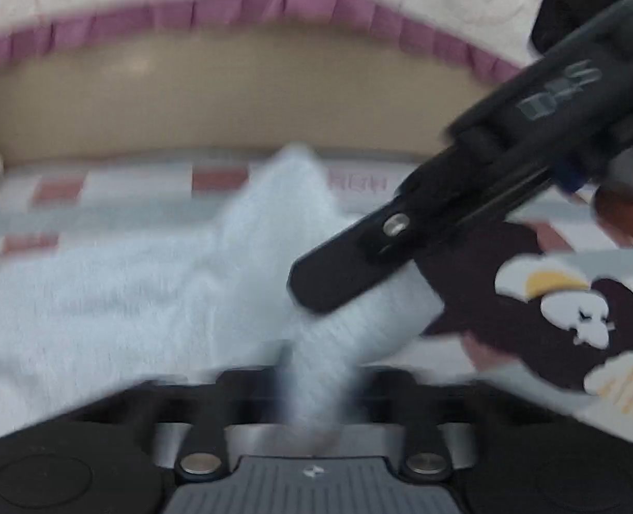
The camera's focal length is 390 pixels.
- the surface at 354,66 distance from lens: 18 inches
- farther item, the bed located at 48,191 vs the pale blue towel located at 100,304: the bed
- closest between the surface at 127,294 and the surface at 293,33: the surface at 127,294
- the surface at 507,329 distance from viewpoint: 12 inches
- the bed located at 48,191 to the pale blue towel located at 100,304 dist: 9 inches
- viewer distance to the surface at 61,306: 10 inches
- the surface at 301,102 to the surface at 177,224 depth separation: 4 inches
